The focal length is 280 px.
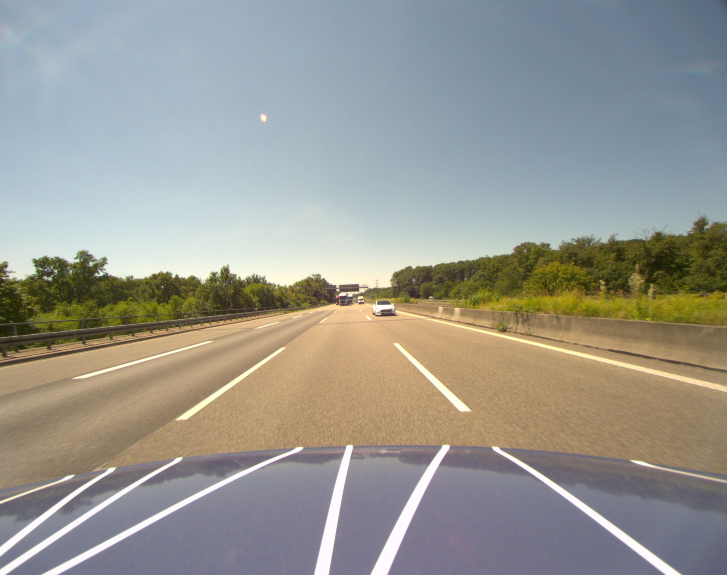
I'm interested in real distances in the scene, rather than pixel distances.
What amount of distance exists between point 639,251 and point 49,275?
14572cm

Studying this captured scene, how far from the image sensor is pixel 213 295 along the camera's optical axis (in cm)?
3787

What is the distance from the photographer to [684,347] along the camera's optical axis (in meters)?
5.88

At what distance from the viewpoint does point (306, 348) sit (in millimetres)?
9865

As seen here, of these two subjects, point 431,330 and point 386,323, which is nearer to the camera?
point 431,330

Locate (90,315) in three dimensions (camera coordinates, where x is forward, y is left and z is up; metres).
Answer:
(44.64, 45.48, -4.68)

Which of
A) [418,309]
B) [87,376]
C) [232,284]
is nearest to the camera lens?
[87,376]

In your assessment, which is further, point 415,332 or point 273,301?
point 273,301

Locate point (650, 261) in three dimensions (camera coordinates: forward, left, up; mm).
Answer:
(62727, -59232, 5192)

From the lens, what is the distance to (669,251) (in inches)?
2471

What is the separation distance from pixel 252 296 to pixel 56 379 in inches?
1481

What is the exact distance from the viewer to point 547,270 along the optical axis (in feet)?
151

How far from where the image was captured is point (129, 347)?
11.8 metres

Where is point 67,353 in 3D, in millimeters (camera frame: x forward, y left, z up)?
(9822, 10986, -2425)

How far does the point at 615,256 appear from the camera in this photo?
202 ft

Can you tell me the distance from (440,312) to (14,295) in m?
22.7

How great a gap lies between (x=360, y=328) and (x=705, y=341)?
488 inches

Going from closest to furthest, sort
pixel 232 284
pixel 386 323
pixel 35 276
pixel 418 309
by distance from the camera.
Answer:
1. pixel 386 323
2. pixel 418 309
3. pixel 232 284
4. pixel 35 276

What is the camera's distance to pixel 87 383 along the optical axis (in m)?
6.08

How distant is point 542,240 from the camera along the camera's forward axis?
273 ft

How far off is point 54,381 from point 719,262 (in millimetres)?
82529

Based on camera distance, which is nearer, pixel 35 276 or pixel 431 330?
pixel 431 330

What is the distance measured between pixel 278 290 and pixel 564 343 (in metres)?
57.3
